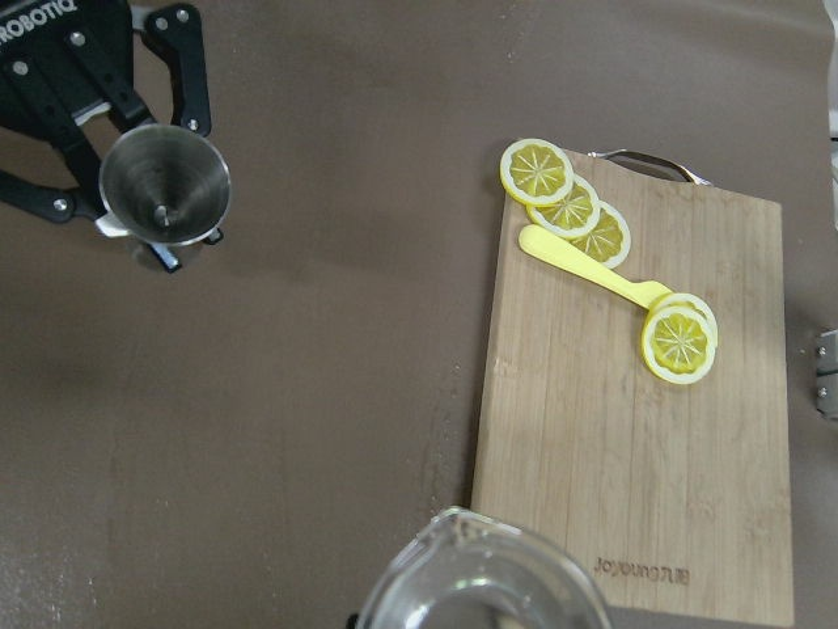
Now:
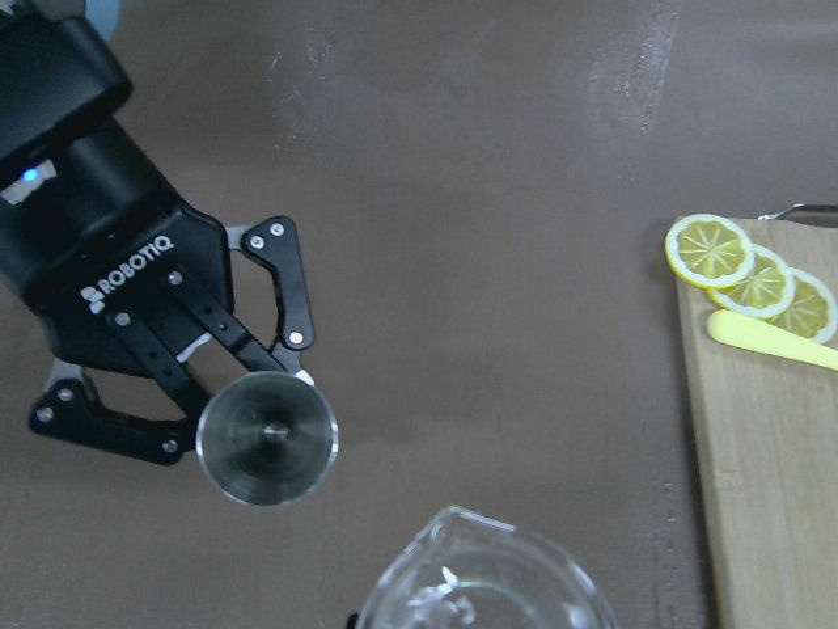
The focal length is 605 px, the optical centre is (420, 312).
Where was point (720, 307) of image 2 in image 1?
[533, 222]
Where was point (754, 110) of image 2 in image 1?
[611, 59]
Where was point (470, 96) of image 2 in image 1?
out of view
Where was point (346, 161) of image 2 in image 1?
[216, 18]
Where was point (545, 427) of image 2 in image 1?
[360, 303]
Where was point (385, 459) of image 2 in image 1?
[203, 307]
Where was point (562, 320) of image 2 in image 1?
[396, 211]
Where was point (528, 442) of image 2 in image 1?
[342, 313]
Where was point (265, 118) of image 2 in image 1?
out of view
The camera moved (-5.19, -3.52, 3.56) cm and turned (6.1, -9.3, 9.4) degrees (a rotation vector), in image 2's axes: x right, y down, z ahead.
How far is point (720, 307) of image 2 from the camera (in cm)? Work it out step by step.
Same point in image 1: (533, 222)
Lens distortion: small
Without the rotation = (533, 222) rotated by (-6.1, 9.3, -9.4) degrees = (625, 259)
Disparity in x = 625 - 720 = -95 px
Pixels from centre = 625 - 420 = 205 px
Depth = (focal length * move right - pixels from centre * move ahead) / disparity = (605 * (-5.19) - 205 * 3.56) / (-95) = (-3139.95 - 729.8) / (-95) = -3869.75 / (-95) = 40.7 cm
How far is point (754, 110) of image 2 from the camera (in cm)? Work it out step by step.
Same point in image 1: (611, 59)
Lens distortion: small
Without the rotation = (611, 59) rotated by (-6.1, 9.3, -9.4) degrees = (674, 83)
Disparity in x = 674 - 754 = -80 px
Pixels from centre = 674 - 420 = 254 px
Depth = (focal length * move right - pixels from centre * move ahead) / disparity = (605 * (-5.19) - 254 * 3.56) / (-80) = (-3139.95 - 904.24) / (-80) = -4044.19 / (-80) = 50.6 cm
